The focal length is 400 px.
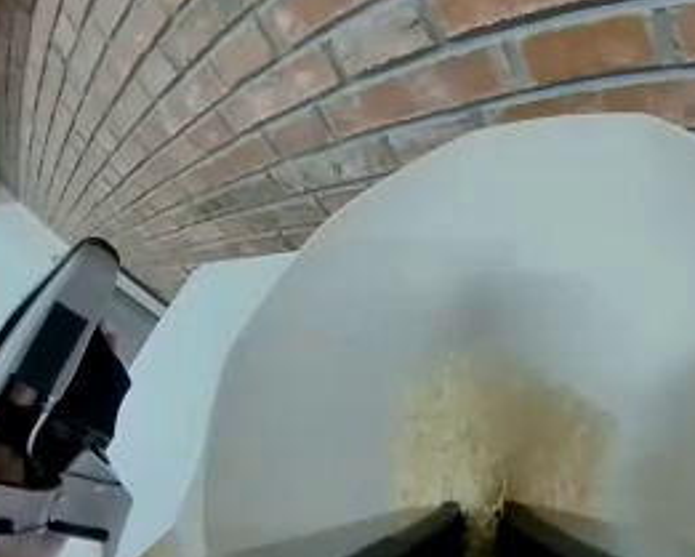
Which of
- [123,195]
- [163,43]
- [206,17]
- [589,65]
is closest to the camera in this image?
[589,65]

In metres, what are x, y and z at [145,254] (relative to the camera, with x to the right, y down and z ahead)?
(-0.727, -0.089, 1.471)

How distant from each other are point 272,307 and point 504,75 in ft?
0.893

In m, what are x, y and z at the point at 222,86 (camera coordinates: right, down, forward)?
(-0.176, -0.252, 0.535)

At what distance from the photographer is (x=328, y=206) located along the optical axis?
636mm

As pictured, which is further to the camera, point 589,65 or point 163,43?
point 163,43

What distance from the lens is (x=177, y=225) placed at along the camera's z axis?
1051mm

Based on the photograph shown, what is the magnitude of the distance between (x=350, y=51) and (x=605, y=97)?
0.250 metres

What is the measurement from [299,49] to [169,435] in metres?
0.480

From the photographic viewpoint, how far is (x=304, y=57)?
425mm

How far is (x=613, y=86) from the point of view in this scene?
0.866ft

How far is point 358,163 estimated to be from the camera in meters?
0.522

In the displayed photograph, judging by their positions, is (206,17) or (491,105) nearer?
(491,105)

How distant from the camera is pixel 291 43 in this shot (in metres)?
0.419

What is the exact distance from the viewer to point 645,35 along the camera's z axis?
21.9 centimetres

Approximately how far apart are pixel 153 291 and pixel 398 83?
1871 millimetres

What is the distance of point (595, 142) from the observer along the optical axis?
187 mm

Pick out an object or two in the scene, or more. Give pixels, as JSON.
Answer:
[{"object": "yellowish sponge", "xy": [480, 427]}]
